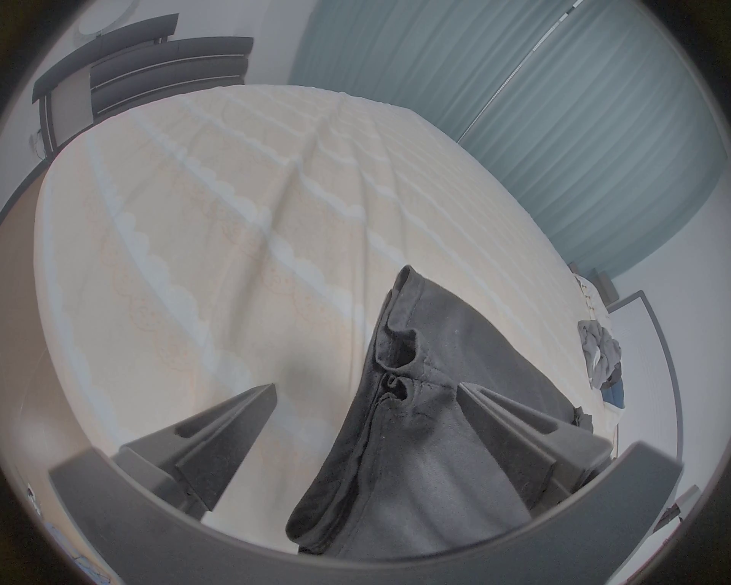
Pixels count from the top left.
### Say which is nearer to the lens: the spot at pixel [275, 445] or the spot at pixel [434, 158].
spot at pixel [275, 445]

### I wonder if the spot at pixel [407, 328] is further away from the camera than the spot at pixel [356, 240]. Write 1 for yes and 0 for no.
0

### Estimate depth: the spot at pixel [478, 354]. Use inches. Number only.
6.1

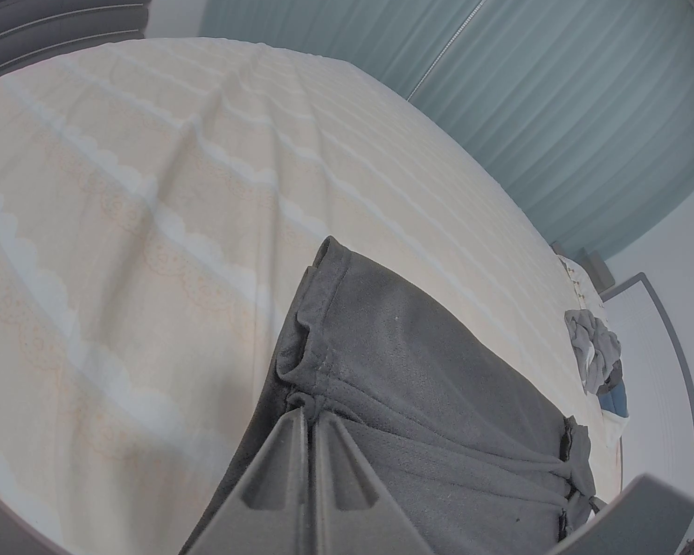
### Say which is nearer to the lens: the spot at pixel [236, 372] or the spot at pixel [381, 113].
spot at pixel [236, 372]

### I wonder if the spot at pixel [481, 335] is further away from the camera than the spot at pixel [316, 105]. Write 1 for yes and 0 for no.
0

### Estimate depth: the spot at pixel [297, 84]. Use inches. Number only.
13.2

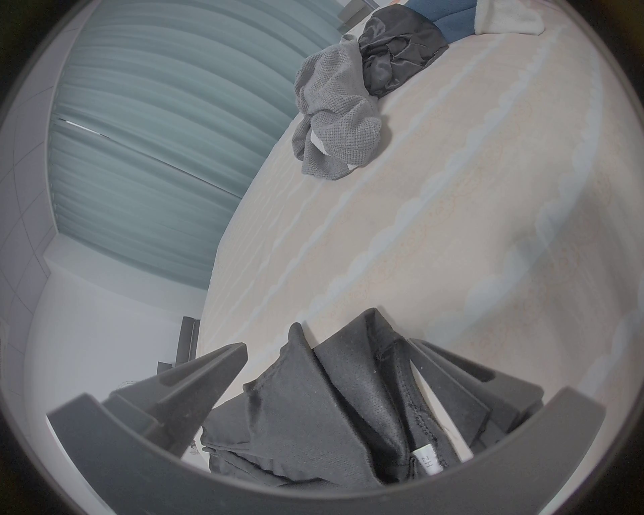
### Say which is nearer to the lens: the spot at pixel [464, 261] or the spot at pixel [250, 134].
spot at pixel [464, 261]

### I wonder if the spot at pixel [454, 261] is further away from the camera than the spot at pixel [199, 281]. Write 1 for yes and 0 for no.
0

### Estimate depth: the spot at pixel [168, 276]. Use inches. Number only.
72.8

